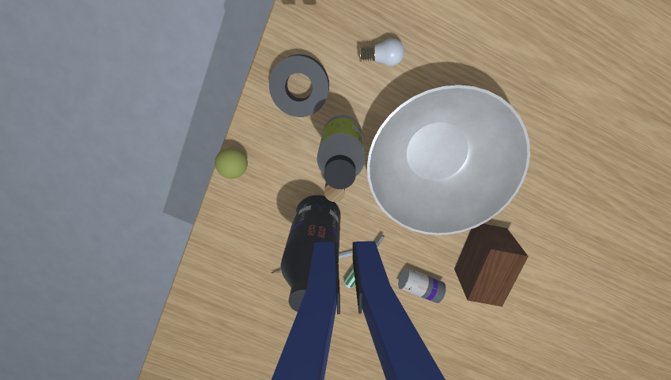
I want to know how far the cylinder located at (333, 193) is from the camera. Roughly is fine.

approximately 44 cm

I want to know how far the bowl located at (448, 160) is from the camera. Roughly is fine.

approximately 46 cm

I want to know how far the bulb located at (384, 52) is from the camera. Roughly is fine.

approximately 39 cm

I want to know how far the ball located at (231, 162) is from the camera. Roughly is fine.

approximately 44 cm

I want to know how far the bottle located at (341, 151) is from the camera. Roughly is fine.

approximately 35 cm

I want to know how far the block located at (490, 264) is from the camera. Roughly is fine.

approximately 45 cm

